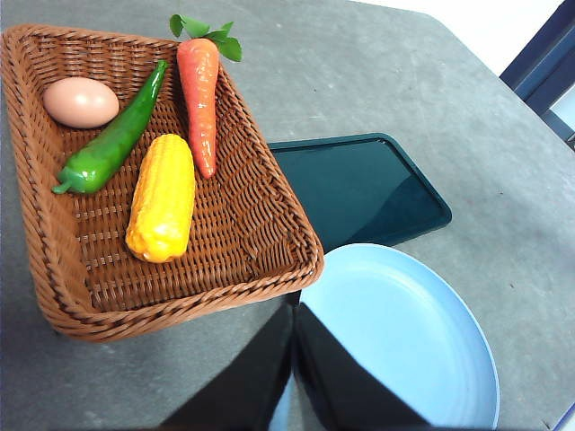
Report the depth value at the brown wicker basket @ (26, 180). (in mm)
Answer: Close to 267 millimeters.
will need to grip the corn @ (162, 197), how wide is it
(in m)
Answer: Roughly 0.046 meters.
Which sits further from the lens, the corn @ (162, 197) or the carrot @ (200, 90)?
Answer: Looks like the carrot.
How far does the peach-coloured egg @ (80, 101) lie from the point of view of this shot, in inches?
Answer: Somewhere near 13.8 inches.
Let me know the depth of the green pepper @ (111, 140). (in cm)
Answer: Somewhere near 34.5 centimeters.
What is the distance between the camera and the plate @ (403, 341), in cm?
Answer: 38.7 centimeters.
